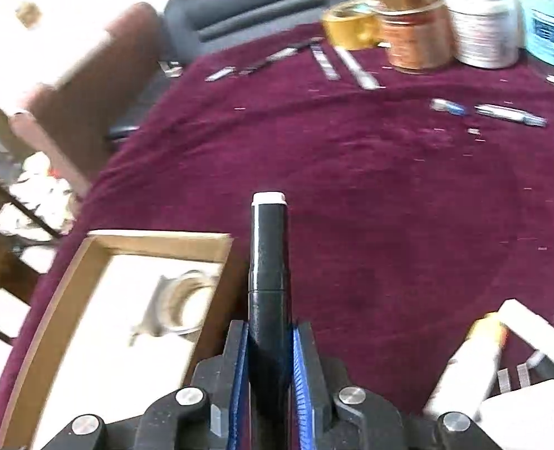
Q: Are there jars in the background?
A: Yes, at the top right
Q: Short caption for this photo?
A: Gripper holding a black marker upright
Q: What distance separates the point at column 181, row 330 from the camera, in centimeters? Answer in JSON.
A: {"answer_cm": 24.5}
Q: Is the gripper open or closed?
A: Closed on an object
